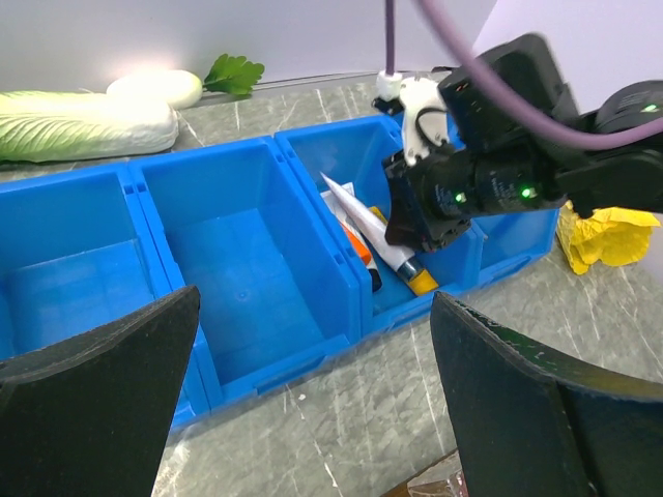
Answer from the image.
Prompt: What's the distance to pixel (24, 201) from the camera position? I need it in metres. Digits only.
Response: 0.355

Prompt: Which one is closer to the lens, pixel (26, 424) or pixel (156, 177), in this image?
Response: pixel (26, 424)

Prompt: which is deeper pixel (16, 97) or pixel (101, 77)
Response: pixel (101, 77)

Prompt: Which of these two is further from the camera: pixel (445, 449), pixel (41, 373)?
Response: pixel (445, 449)

